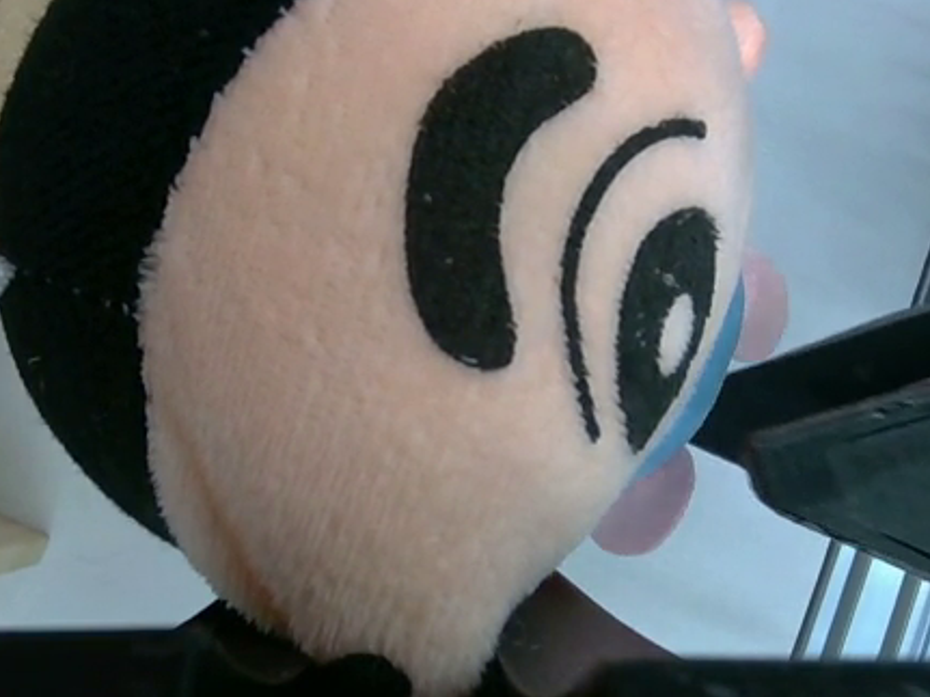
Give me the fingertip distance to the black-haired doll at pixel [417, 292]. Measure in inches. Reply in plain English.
Straight-line range from the fingertips to the black-haired doll at pixel [417, 292]: 3.3 in.
